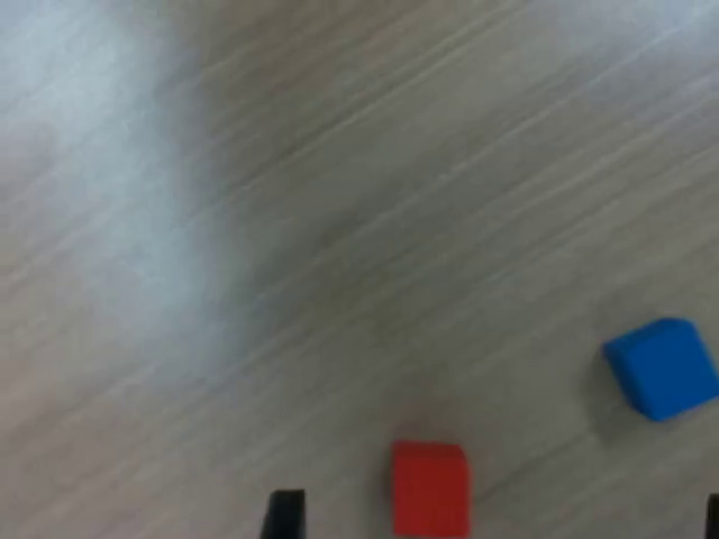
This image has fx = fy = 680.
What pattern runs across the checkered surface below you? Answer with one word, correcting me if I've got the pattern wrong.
Woodgrain
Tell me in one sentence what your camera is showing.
A red block and a blue block sit on a wood-grain surface, with dark gripper tips at the bottom edge of the view.
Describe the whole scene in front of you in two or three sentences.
I'm looking down at a greyish-brown surface with diagonal wood grain and soft patches of reflected light. A red block is near the bottom of the view and a blue block is towards the right. The dark tips of my gripper show along the bottom and lower right edges.
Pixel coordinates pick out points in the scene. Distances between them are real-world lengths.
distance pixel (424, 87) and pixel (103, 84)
Roughly 4.8 inches.
